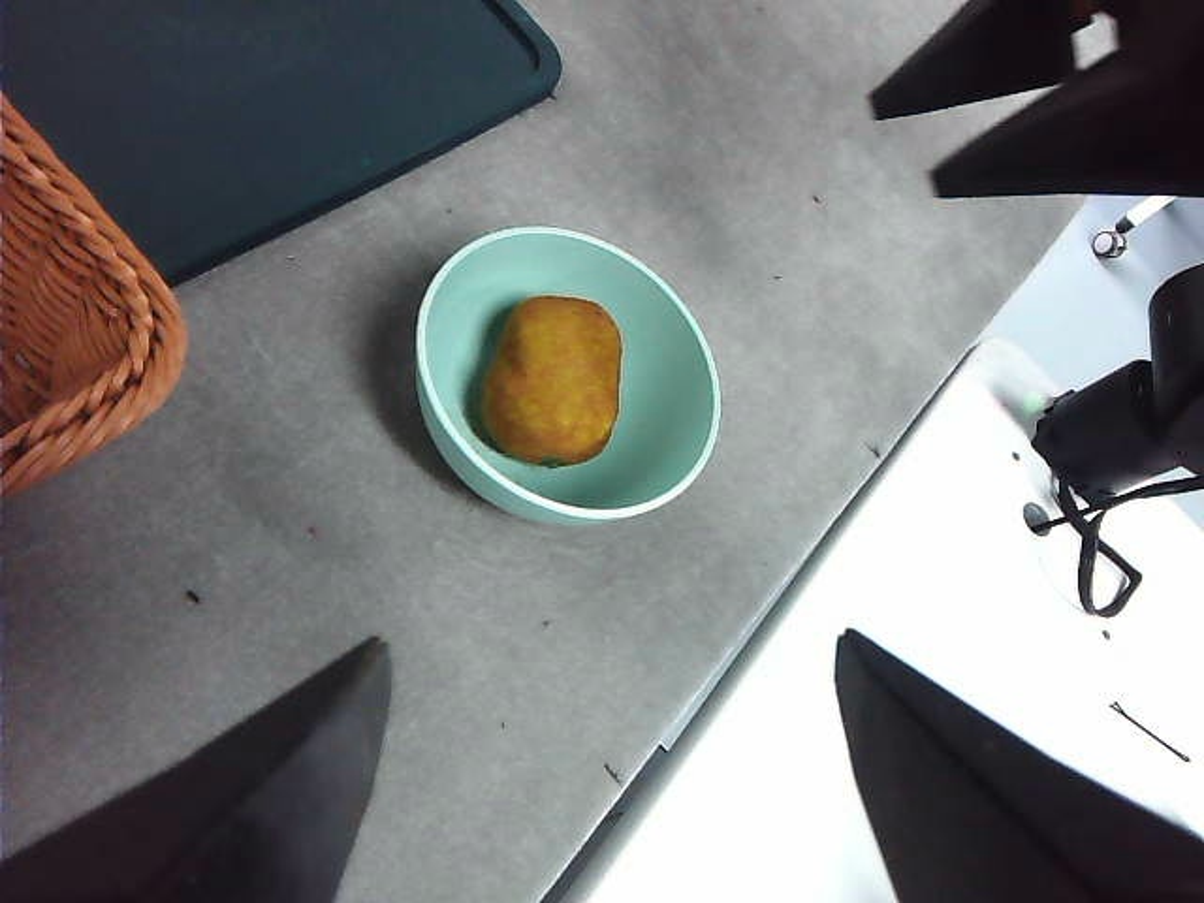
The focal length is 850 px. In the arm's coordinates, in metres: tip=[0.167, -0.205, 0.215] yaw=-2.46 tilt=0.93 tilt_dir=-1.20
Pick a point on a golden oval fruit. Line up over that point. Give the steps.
Golden oval fruit: pixel (550, 377)
Spot straight below the gripper: (396, 814)
Offset right in the image ≈ 0.031 m
Offset up in the image ≈ 0.148 m
Image right, in the arm's axes = (cos(yaw), sin(yaw)) = (cos(-2.46), sin(-2.46)) = (-0.777, -0.630)
Image up, in the arm's axes = (-sin(yaw), cos(yaw)) = (0.630, -0.777)
Move = offset right · image right + offset up · image up = 0.031 · (-0.777, -0.630) + 0.148 · (0.630, -0.777) = (0.069, -0.135) m
New position = tip + move = (0.167, -0.205) + (0.069, -0.135) = (0.236, -0.340) m
Distance to move = √(0.069² + (-0.135)²) = 0.152 m
Already lined up (within 0.02 m)? 0.152 ≥ 0.02, so no
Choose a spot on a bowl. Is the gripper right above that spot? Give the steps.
Bowl: pixel (454, 311)
Spot straight below the gripper: (396, 814)
Offset right in the image ≈ -0.006 m (measured parallel to the ground, though from here the point appears right of the landing spot)
Offset up in the image ≈ 0.175 m
Image right, in the arm's axes = (cos(yaw), sin(yaw)) = (cos(-2.46), sin(-2.46)) = (-0.777, -0.630)
Image up, in the arm's axes = (-sin(yaw), cos(yaw)) = (0.630, -0.777)
Move = offset right · image right + offset up · image up = -0.006 · (-0.777, -0.630) + 0.175 · (0.630, -0.777) = (0.115, -0.132) m
New position = tip + move = (0.167, -0.205) + (0.115, -0.132) = (0.282, -0.337) m
Distance to move = √(0.115² + (-0.132)²) = 0.175 m
Lined up (within 0.02 m)? 0.175 ≥ 0.02, so no
